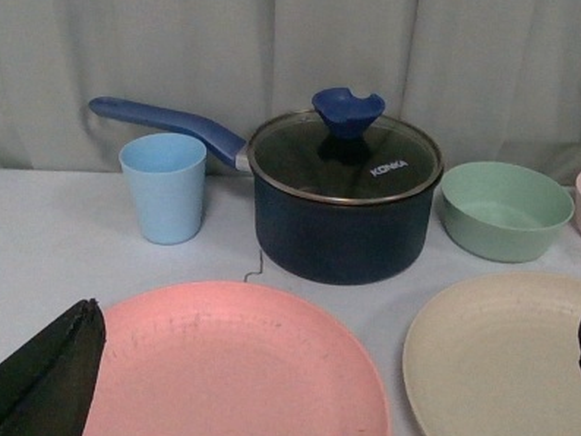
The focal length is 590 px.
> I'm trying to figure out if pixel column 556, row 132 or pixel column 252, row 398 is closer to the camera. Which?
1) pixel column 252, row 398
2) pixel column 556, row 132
1) pixel column 252, row 398
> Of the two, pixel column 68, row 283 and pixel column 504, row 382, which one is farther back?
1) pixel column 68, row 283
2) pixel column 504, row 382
1) pixel column 68, row 283
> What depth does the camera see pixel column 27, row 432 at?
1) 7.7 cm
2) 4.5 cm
1) 7.7 cm
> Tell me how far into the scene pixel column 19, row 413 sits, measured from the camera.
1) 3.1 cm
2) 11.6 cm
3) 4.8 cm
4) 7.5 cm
4) 7.5 cm
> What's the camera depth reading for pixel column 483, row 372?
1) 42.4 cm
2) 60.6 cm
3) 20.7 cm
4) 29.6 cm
1) 42.4 cm
